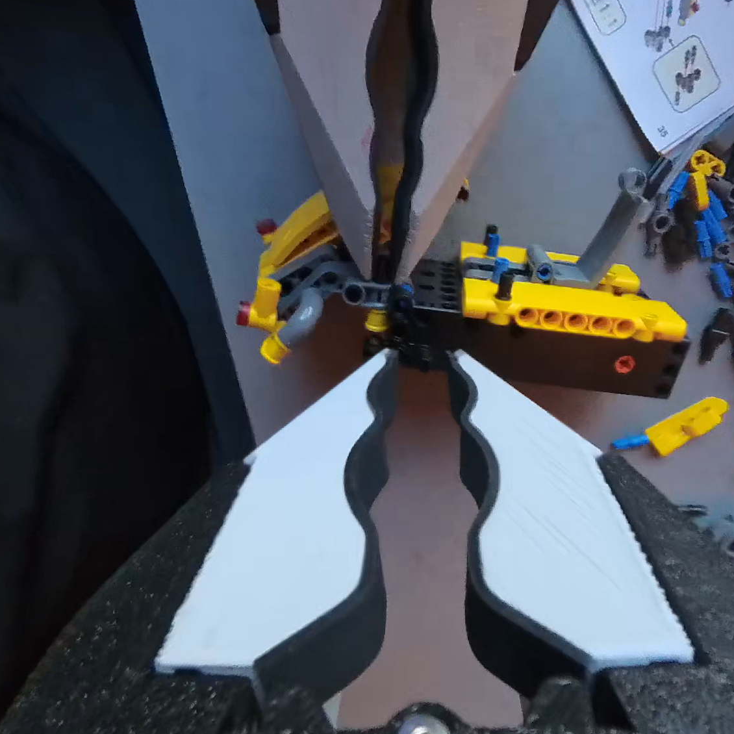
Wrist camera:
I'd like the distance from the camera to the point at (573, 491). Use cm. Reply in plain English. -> The distance between the lens and the point at (573, 491) is 8.3 cm.
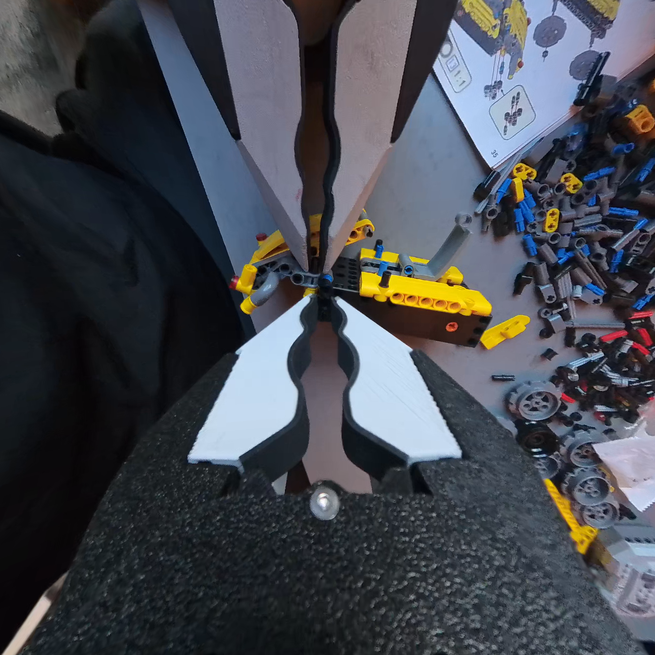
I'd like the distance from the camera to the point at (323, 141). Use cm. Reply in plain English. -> The distance between the lens and the point at (323, 141) is 18.9 cm.
